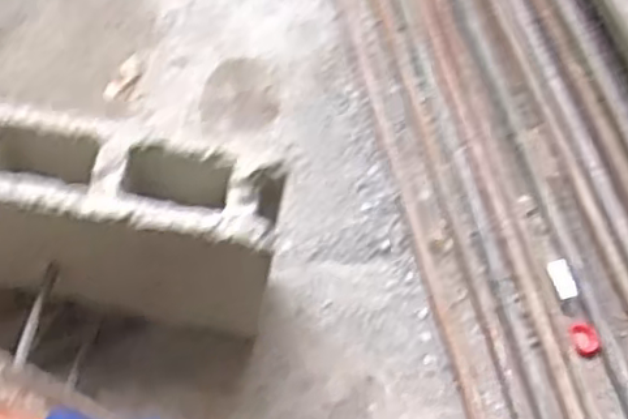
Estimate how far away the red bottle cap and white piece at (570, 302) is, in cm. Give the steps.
Endpoints: (552, 260), (592, 358)
Real size ≈ 10.8 cm
Size in pixels = √((592 − 552)² + (358 − 260)²) = 106 px
Focal length ≈ 820 px
Distance = focal length × real size ÷ size in pixels = 820 × 10.8 ÷ 106 = 83.5 cm
